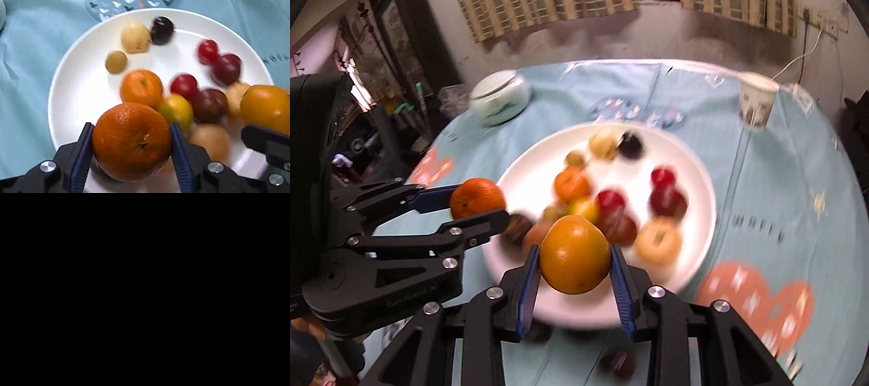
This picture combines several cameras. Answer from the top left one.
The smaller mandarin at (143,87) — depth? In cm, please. Around 20.5 centimeters.
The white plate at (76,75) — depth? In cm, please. Around 24.2 centimeters.
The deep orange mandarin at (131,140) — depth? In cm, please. Around 9.8 centimeters.
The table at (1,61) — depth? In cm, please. Around 27.8 centimeters.
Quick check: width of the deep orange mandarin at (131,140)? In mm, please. It's about 41 millimeters across.
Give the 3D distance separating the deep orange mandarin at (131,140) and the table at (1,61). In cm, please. Close to 27.3 centimeters.
